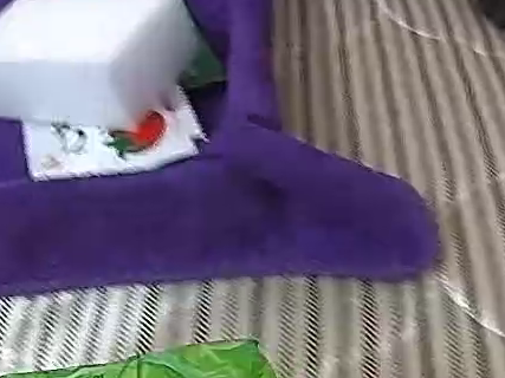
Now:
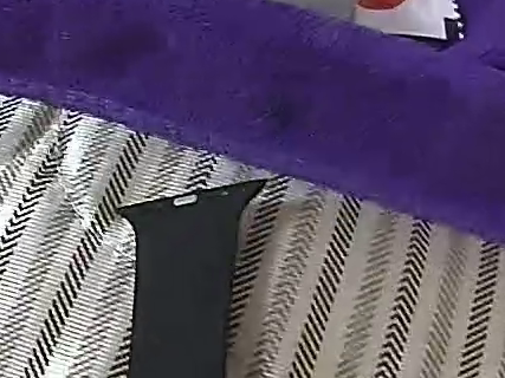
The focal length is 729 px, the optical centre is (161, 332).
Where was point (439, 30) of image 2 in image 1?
[189, 148]
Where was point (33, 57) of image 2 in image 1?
out of view
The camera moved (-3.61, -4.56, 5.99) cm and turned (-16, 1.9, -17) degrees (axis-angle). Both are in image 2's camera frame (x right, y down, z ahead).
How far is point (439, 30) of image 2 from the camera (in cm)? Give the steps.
Same point in image 1: (189, 148)
Lens distortion: too large to triangulate
Depth by eye ~ 15.0 cm
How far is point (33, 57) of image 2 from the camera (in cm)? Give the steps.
Same point in image 1: out of view, so can't triangulate
Depth by eye ~ 14.2 cm
